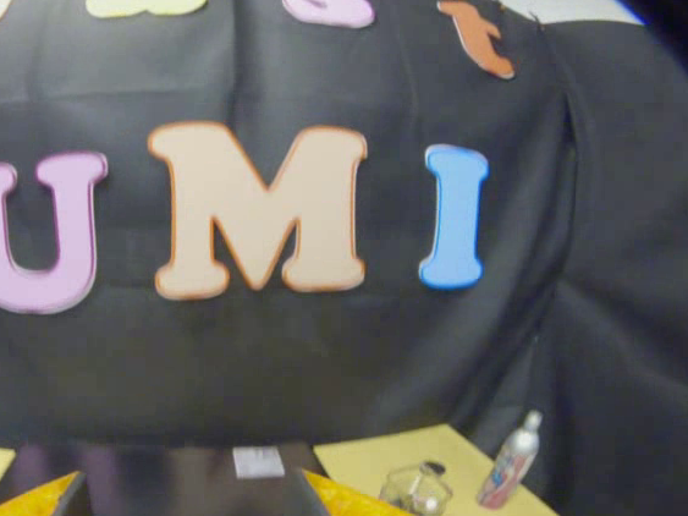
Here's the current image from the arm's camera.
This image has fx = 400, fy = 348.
Please compare the spot at pixel (507, 191) and the spot at pixel (105, 329) and say which is nearer to the camera.
spot at pixel (105, 329)

Is the spot at pixel (14, 258) further away from the camera than the spot at pixel (434, 448)? Answer yes or no.
No

So how much further back is the spot at pixel (227, 395) than the spot at pixel (47, 114), then? Use mm. Digits only.
156

